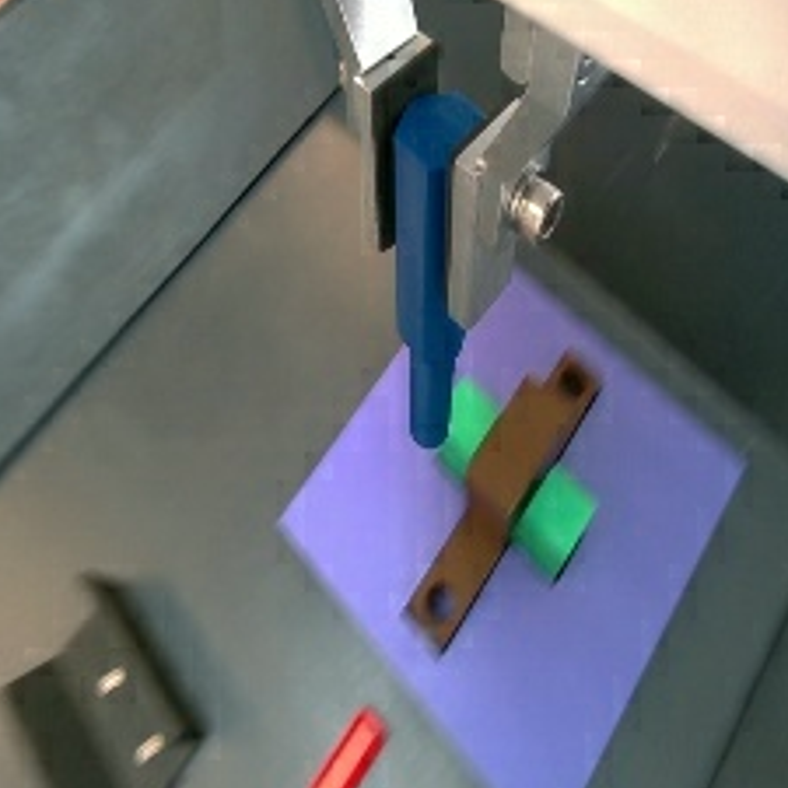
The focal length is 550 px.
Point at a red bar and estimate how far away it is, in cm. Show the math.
Location: (362, 744)
Edges: (331, 759), (363, 779)
Apparent size = sqrt((363 - 331)^2 + (779 - 759)^2) = 38 px
True size ≈ 2.5 cm
Distance from the camera = focal length * true size / apparent size = 550 * 2.5 / 38 = 36.2 cm
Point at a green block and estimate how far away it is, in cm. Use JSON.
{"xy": [562, 509], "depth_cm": 31.9}
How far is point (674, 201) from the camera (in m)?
0.402
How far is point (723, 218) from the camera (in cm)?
38.3
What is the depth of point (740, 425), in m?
0.432
